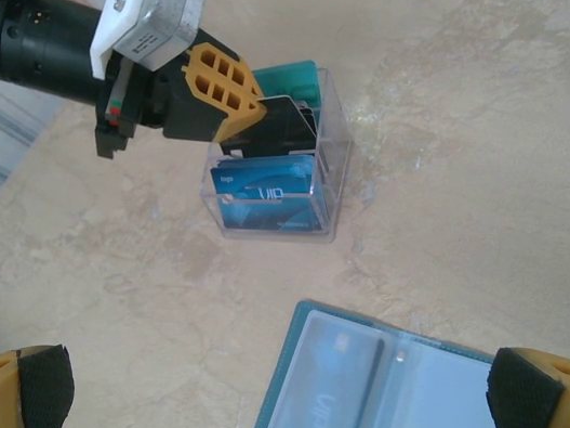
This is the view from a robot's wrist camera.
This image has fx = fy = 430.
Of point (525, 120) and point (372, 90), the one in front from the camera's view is point (525, 120).
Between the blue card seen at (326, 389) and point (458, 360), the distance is 8 centimetres.
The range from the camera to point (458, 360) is 25 centimetres.
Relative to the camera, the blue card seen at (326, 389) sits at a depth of 27 centimetres.
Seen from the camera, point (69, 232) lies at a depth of 49 centimetres.
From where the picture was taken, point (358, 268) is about 31 centimetres away.
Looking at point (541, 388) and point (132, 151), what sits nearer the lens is point (541, 388).
